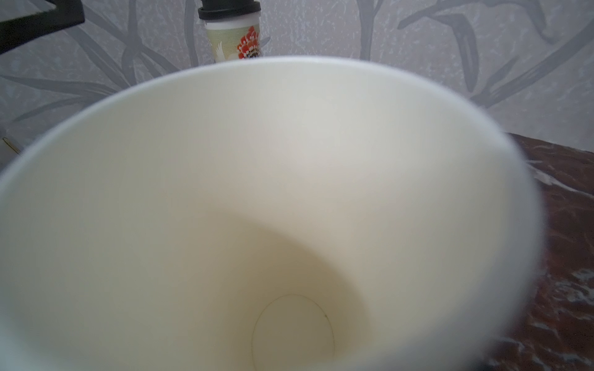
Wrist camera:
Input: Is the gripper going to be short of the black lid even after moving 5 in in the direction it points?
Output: yes
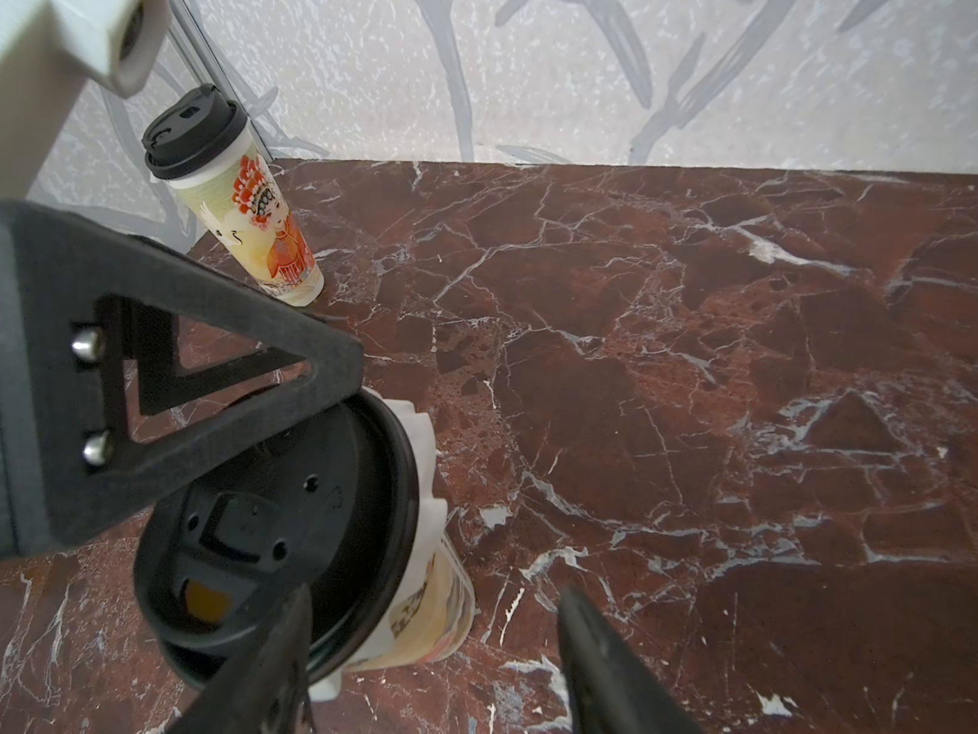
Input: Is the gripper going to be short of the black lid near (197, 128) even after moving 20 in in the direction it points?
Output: no
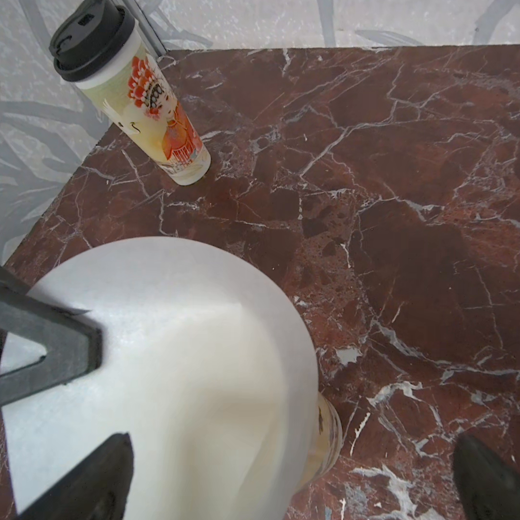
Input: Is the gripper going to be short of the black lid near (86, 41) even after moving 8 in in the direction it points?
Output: yes
